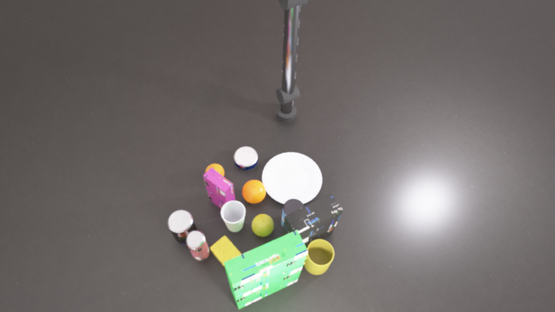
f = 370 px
[request] Which is farther away in this picture, the can at <245, 158> or the box at <218, 188>?
[reply] the can
[request] Going by depth from the camera, is the spot at <218, 218> the nearer one relative to the spot at <237, 36>? True or false?
[reply] true
[request] How far does the spot at <283, 201> sit from the spot at <372, 218>? [m]
[reply] around 0.31 meters
[request] distance camera the mug at <318, 256>
[m]
[reply] around 1.18 meters
